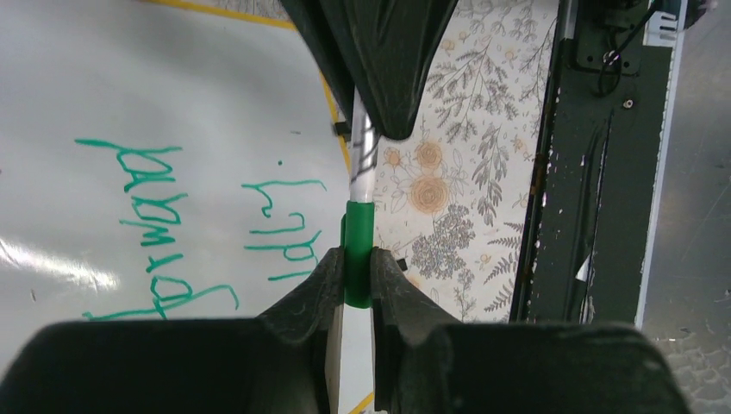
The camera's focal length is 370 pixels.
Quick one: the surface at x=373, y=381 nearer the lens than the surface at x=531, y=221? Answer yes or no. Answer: yes
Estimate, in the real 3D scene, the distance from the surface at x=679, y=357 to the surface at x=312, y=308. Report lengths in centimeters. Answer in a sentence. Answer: A straight line from the surface at x=679, y=357 to the surface at x=312, y=308 would be 49.8 cm long.
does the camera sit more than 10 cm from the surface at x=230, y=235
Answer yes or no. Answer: yes
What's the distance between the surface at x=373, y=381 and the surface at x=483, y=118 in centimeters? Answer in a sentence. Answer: A straight line from the surface at x=373, y=381 to the surface at x=483, y=118 would be 28.7 cm long.
